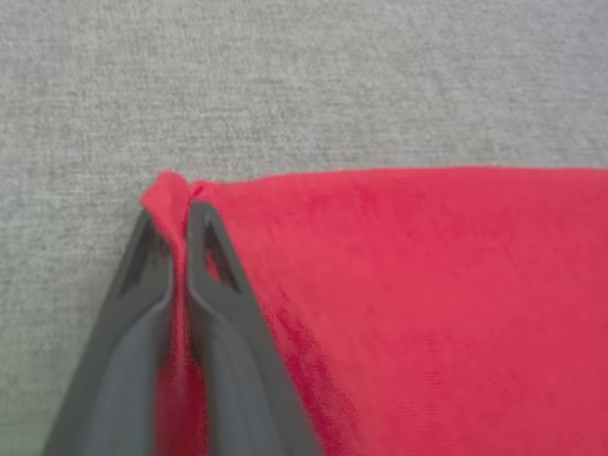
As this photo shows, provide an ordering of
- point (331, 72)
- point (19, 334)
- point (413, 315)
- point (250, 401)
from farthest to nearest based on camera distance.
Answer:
point (331, 72) > point (413, 315) > point (19, 334) > point (250, 401)

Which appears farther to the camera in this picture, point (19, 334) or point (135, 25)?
point (135, 25)

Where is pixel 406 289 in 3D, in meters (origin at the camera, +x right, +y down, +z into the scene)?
(0.020, 0.012, 0.112)

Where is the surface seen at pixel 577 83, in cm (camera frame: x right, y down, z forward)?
(7.6, -4.1, 15.6)

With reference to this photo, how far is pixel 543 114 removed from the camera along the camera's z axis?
0.480 feet

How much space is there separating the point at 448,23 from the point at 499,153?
0.145 feet

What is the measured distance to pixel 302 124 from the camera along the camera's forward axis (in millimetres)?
122

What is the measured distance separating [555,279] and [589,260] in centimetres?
1.1

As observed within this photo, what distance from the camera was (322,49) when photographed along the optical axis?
5.26 inches

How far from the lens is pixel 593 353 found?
0.120 metres

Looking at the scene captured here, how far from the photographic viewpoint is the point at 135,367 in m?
0.065

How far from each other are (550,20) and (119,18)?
13.0cm

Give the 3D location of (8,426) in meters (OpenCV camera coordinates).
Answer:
(-0.050, 0.034, 0.079)

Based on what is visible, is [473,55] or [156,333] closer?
[156,333]

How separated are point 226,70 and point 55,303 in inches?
2.71

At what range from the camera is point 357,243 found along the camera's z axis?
0.367 ft

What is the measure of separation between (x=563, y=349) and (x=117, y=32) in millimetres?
123

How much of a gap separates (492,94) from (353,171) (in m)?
0.050

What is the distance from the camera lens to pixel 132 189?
102 millimetres

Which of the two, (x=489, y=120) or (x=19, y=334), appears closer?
(x=19, y=334)

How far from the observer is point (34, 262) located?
0.295 ft

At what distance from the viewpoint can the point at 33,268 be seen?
9.0 cm

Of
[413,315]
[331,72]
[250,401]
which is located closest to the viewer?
[250,401]
